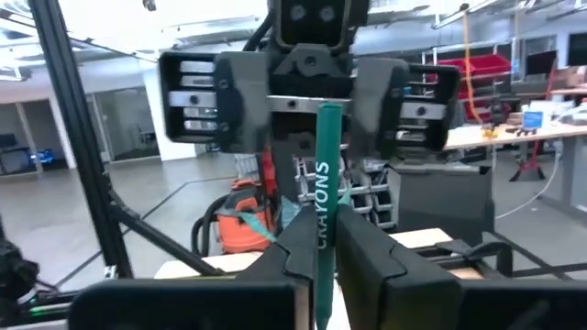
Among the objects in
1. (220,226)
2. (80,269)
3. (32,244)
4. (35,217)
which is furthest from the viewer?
(35,217)

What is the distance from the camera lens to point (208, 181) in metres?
4.835

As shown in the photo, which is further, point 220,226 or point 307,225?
point 220,226

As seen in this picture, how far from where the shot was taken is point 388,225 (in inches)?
86.75

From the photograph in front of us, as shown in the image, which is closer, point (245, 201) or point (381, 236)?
point (381, 236)

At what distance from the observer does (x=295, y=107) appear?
181mm

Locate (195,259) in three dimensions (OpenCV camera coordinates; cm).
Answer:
(-19.8, 18.9, 59.4)

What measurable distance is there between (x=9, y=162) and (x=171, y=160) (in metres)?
2.311

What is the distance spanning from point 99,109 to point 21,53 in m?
1.136

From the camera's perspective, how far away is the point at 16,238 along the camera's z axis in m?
3.318

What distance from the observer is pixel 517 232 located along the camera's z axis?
2.246 metres

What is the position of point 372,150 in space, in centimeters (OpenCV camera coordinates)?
(4.9, -0.9, 18.7)

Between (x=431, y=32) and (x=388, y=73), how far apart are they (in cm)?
510.7

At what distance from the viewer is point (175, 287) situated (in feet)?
0.113

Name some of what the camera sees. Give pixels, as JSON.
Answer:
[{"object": "green crayon", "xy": [321, 230]}]

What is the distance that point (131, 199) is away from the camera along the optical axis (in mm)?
4263

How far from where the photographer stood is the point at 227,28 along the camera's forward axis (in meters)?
4.678

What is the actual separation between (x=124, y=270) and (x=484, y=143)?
2.231 meters
